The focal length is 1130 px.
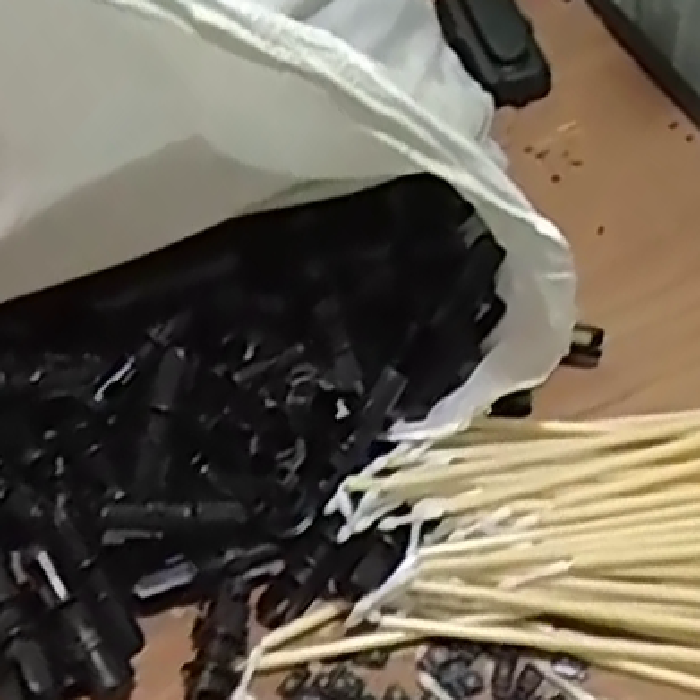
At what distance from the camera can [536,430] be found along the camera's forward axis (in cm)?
51.7

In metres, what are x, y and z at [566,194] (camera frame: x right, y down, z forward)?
(0.125, -0.089, 0.651)

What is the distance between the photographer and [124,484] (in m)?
0.497

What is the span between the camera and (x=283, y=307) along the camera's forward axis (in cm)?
53.5

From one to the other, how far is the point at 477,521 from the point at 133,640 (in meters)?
0.155

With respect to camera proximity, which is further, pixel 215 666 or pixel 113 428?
pixel 113 428

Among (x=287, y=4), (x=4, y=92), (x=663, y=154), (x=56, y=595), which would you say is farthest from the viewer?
(x=663, y=154)

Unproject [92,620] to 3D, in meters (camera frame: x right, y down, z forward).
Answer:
(-0.104, 0.110, 0.456)

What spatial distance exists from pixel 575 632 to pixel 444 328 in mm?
153

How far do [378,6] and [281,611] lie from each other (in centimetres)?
27.9

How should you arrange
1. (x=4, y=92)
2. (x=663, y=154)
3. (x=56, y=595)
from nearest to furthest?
(x=4, y=92) → (x=56, y=595) → (x=663, y=154)

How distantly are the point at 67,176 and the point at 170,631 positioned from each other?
0.656 feet

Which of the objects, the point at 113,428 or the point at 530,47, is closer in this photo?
the point at 113,428

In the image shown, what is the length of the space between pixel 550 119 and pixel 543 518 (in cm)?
29.8

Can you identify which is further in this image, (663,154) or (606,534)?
(663,154)

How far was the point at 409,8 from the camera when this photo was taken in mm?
542

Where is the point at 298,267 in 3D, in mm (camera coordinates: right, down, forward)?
(-25, -39, 548)

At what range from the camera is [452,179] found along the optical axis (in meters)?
0.410

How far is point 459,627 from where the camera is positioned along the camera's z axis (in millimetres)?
474

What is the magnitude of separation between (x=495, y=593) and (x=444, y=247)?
180 millimetres

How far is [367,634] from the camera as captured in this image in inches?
18.70

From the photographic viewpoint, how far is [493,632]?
1.554 feet

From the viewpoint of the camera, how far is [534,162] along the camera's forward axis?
0.666m
